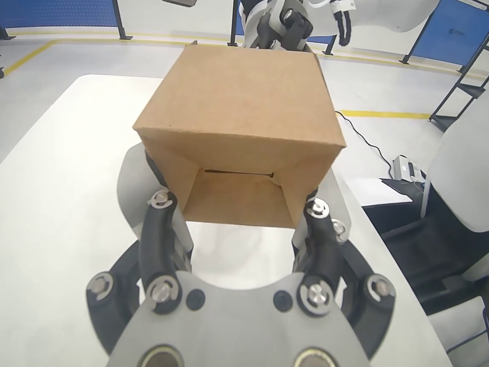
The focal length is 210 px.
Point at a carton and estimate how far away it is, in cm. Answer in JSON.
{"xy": [239, 106], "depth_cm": 8.4}
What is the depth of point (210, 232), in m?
0.276
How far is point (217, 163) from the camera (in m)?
0.089
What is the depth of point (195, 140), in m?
0.078
